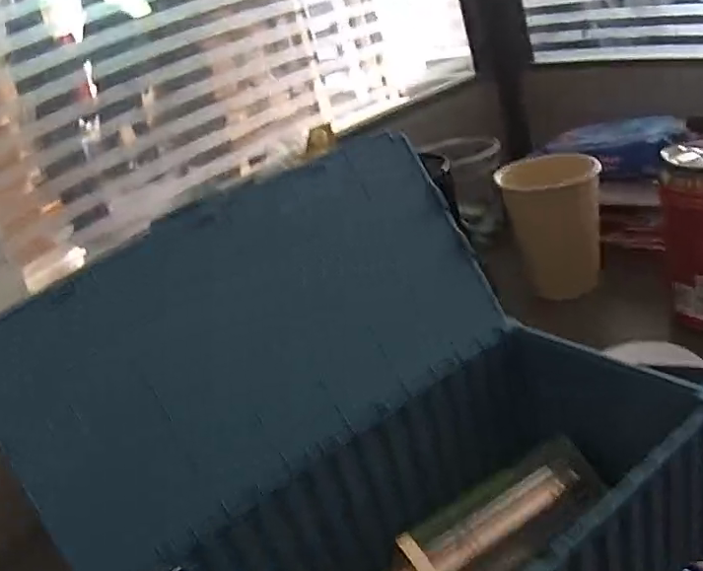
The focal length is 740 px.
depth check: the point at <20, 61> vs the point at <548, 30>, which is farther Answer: point at <548, 30>
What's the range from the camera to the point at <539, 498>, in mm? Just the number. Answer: 294
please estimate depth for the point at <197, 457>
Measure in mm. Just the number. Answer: 262
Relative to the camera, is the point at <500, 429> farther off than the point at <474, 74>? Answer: no
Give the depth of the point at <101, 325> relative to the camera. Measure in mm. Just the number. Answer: 260
